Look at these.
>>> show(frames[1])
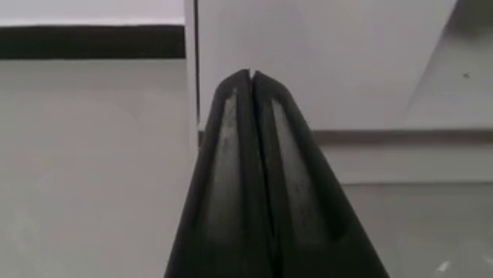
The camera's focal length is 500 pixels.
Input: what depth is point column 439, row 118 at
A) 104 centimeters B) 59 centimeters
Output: B)
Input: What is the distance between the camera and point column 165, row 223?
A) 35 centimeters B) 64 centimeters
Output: B)
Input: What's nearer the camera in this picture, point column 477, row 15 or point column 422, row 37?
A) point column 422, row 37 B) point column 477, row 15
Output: A)
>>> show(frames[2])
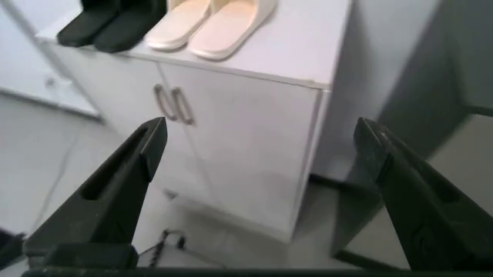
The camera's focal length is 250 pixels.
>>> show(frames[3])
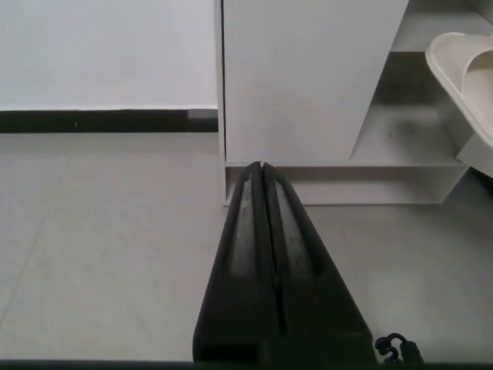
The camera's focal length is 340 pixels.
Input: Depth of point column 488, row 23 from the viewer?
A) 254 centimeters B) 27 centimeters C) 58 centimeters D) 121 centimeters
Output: C)
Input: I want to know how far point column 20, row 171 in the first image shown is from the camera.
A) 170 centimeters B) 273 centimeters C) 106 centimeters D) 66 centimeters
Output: D)
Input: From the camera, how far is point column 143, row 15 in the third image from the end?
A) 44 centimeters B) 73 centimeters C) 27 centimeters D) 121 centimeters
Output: B)
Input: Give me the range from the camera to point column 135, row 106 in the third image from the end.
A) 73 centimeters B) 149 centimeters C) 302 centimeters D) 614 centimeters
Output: A)
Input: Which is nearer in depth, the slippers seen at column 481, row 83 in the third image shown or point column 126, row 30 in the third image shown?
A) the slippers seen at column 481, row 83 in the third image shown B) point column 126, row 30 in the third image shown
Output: A)
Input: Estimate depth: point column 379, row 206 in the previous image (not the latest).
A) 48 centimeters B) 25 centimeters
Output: A)
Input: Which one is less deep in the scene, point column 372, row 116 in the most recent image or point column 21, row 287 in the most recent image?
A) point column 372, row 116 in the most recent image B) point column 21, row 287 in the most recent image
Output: B)
